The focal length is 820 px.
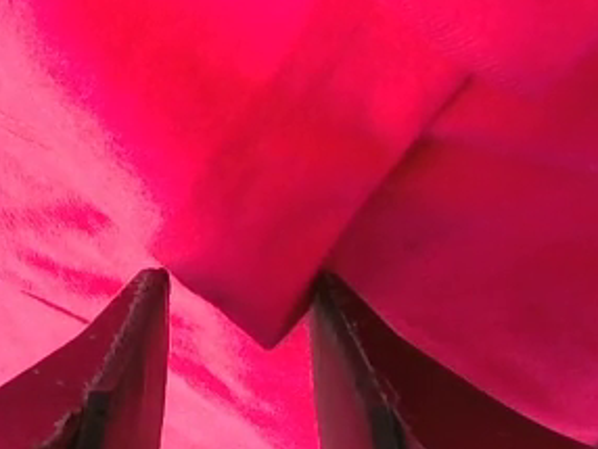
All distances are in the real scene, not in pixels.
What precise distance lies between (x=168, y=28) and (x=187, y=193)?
0.03 meters

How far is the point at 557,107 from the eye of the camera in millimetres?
112

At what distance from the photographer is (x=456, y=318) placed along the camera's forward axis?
14.1 cm

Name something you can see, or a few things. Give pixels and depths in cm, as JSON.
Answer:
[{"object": "shirt", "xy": [262, 237], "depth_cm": 13.3}]

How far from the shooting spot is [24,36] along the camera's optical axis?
135mm

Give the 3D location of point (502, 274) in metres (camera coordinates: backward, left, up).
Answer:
(-0.133, -0.032, -0.008)

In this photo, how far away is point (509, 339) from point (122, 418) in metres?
0.07

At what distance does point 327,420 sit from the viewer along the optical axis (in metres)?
0.12

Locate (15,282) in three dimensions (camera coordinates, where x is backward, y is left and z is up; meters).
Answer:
(-0.192, 0.067, -0.014)

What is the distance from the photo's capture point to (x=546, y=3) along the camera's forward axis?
0.314 ft

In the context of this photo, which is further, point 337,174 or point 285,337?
point 285,337

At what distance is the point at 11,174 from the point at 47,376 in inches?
3.54

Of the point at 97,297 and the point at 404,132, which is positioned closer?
the point at 404,132

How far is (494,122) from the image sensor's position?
0.12 metres

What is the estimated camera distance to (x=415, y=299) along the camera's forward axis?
0.466 ft

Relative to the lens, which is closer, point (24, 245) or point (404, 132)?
point (404, 132)

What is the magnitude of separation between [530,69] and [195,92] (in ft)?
0.17

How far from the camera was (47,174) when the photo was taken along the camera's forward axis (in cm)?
16.5
